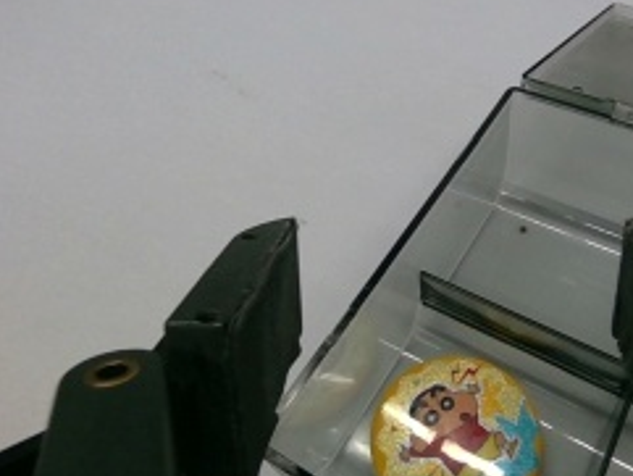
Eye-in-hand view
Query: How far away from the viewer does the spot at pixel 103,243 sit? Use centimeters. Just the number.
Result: 21.4
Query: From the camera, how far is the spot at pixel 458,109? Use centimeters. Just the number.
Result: 22.3
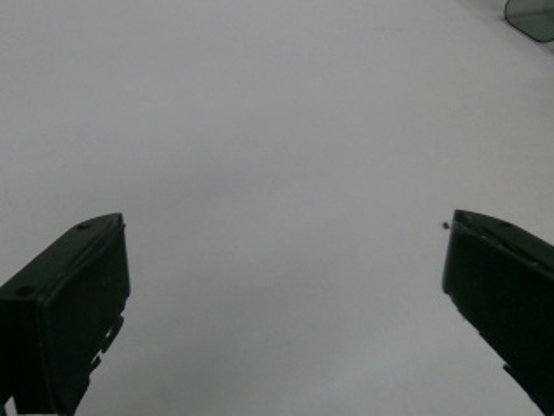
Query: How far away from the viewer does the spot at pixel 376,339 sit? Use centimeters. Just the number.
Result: 15.8
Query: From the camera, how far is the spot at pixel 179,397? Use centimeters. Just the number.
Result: 12.9
